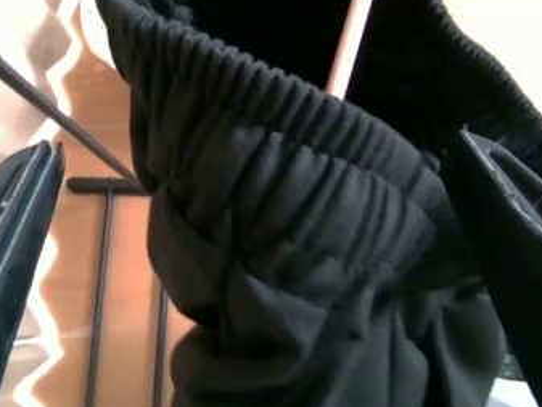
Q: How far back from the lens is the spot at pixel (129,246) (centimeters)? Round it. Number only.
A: 130
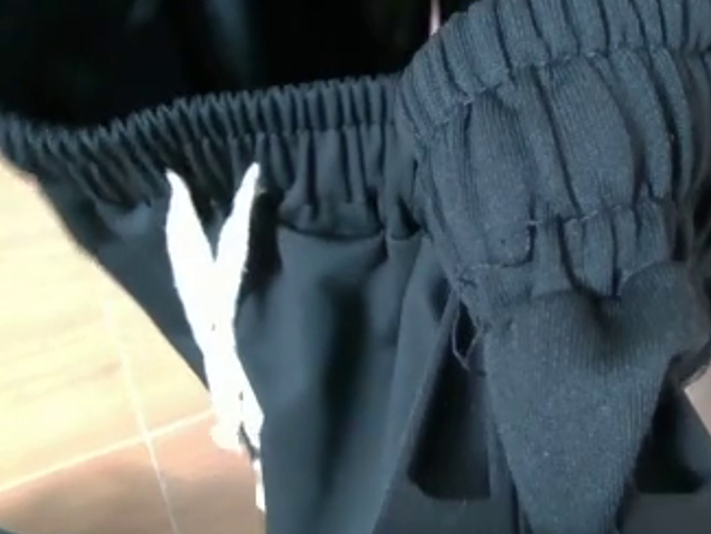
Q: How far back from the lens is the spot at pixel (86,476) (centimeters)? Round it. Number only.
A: 122
